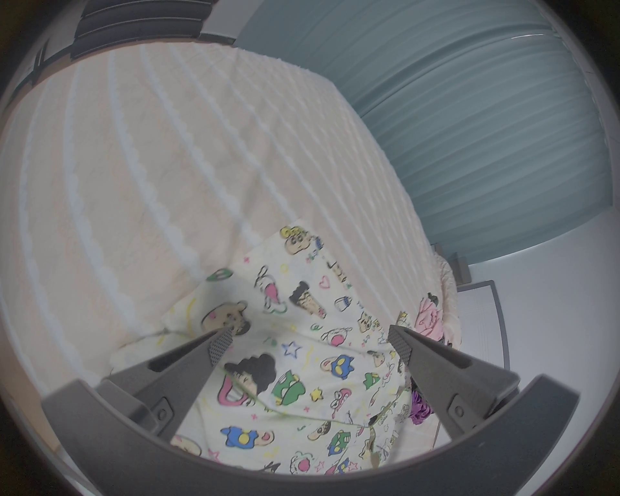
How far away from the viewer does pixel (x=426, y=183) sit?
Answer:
114.7 cm.
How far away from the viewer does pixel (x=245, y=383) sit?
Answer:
13.4 cm.
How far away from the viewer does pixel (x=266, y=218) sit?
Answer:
22.3 cm.
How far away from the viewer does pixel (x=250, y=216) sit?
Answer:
20.8 cm.
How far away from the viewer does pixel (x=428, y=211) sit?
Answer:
126.6 cm.
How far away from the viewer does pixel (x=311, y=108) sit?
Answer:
44.1 cm.
